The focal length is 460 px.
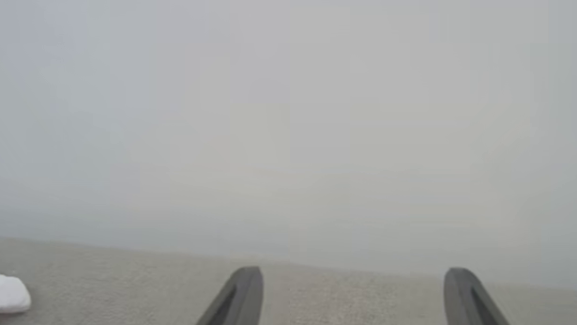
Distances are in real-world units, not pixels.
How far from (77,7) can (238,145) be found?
21.5 centimetres

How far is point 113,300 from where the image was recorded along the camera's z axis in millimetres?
341

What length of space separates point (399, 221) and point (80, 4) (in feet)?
1.340

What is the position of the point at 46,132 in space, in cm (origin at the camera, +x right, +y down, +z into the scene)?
(-28.1, -3.3, 58.3)

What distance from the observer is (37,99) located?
22.48 inches

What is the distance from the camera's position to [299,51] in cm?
47.0

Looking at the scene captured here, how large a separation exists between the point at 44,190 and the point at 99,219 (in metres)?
0.076

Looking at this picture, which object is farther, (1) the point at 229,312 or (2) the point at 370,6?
(2) the point at 370,6

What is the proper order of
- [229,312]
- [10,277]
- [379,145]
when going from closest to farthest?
[229,312] < [10,277] < [379,145]

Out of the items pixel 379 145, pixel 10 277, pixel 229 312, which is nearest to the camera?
pixel 229 312

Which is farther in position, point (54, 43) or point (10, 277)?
point (54, 43)

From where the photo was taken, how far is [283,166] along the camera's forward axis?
53.0 centimetres

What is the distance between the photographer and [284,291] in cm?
33.7

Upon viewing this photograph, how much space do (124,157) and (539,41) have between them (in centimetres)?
46.4

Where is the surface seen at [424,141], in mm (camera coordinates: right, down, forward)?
(140, -22, 469)

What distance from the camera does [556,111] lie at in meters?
0.418

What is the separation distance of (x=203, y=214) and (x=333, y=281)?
10.88 inches

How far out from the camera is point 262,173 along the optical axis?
1.773 feet

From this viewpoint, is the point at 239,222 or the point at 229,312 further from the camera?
the point at 239,222

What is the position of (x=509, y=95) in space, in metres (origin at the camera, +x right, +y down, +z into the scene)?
(0.210, -0.064, 0.425)

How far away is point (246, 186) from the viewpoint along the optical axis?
1.815 ft

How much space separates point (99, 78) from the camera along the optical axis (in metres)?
0.549

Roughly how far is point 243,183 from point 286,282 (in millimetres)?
221
